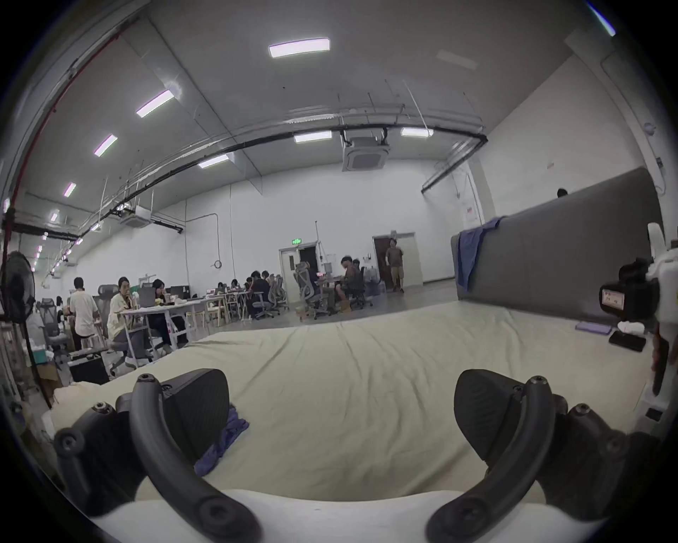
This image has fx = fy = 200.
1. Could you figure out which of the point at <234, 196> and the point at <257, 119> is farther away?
point at <234, 196>
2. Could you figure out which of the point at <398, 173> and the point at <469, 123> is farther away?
point at <398, 173>
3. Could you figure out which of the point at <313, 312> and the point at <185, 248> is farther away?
point at <185, 248>
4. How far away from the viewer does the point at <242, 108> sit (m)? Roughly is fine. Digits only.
3.5
